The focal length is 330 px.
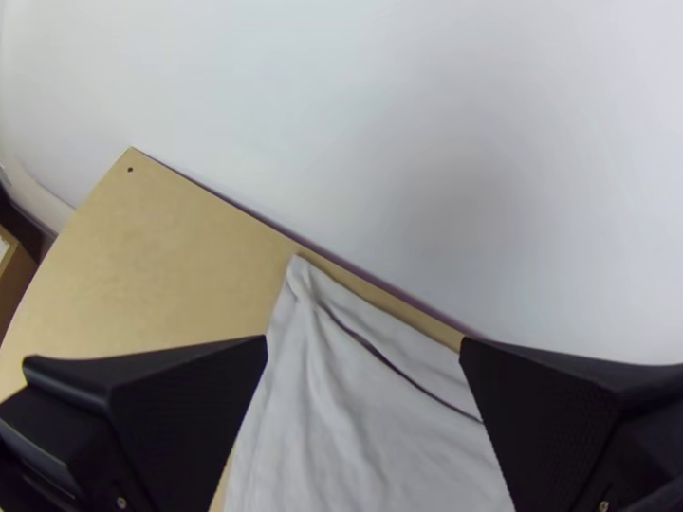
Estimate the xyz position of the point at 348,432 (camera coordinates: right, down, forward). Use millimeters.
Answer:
(5, 187, 311)

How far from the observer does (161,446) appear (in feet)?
0.163

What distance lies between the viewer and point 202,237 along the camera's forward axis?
1.066 ft

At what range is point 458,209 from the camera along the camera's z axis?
0.280 m

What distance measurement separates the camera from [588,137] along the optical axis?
172 millimetres

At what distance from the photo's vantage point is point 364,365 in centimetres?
35.4

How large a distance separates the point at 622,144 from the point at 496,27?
0.417 ft

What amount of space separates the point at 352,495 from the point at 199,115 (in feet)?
1.334

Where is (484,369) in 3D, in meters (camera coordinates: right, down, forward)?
(0.042, 0.034, 0.087)

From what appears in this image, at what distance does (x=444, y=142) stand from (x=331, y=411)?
27.5cm

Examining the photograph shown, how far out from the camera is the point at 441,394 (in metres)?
0.385

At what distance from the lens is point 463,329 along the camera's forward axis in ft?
1.515

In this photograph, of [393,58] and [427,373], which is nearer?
[393,58]

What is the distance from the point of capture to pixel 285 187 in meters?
0.318

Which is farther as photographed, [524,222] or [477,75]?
[524,222]

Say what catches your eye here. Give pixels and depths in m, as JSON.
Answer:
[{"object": "shirt", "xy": [347, 408], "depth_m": 0.323}]

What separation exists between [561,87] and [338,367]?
0.327 meters
